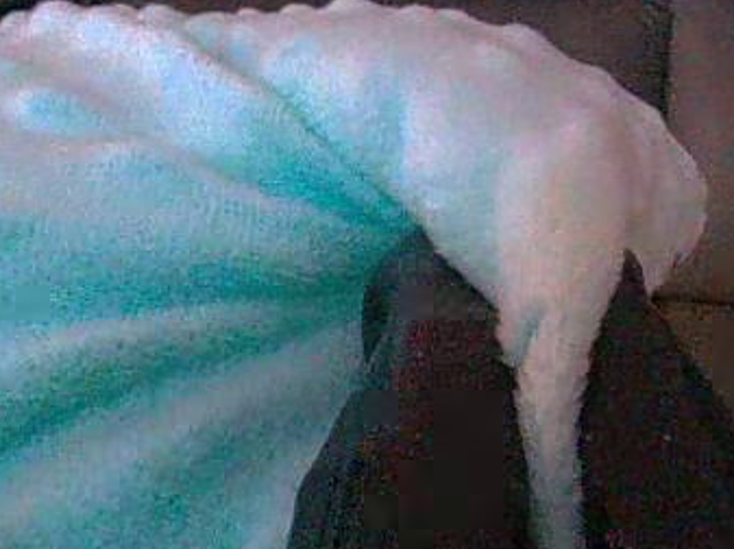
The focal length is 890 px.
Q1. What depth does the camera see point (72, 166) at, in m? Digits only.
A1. 0.105

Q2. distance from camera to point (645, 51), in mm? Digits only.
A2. 703

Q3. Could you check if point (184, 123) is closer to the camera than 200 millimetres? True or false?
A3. true

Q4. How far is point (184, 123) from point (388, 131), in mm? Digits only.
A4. 29

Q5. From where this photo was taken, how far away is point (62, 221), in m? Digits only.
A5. 0.098

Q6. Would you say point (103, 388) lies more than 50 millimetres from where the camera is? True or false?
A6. true

